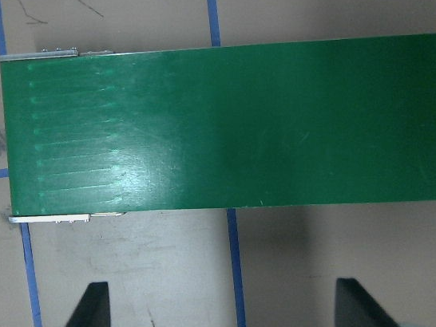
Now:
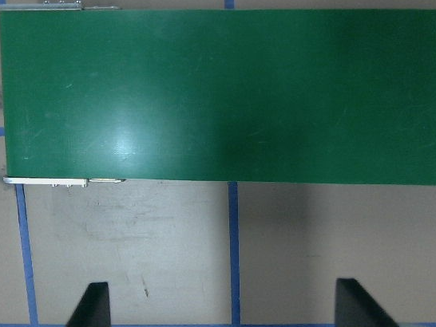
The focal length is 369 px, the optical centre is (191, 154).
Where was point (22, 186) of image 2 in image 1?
[27, 224]
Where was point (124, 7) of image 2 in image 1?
[117, 49]
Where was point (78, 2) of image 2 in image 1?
[74, 49]
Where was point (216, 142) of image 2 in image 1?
[211, 171]
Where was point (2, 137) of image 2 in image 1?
[7, 178]
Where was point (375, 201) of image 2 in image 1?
[371, 218]
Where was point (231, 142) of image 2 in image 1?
[225, 170]
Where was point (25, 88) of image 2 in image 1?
[27, 130]
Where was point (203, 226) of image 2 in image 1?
[205, 254]
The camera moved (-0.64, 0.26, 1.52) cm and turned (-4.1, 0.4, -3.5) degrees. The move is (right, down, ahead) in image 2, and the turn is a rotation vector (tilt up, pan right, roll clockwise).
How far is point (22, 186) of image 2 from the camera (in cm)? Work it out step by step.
Match in image 1: (27, 224)
Lens distortion: small
Corrected for the turn = (27, 224) rotated by (4.1, -0.4, 3.5) degrees = (22, 187)
Disparity in y = 187 - 186 = 1 px, too small to triangulate
Estimated depth ≈ 42.1 cm
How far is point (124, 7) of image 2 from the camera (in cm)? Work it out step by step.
Match in image 1: (117, 49)
Lens distortion: small
Corrected for the turn = (117, 49) rotated by (4.1, -0.4, 3.5) degrees = (120, 15)
Disparity in y = 15 - 7 = 8 px, too small to triangulate
Estimated depth ≈ 38.9 cm
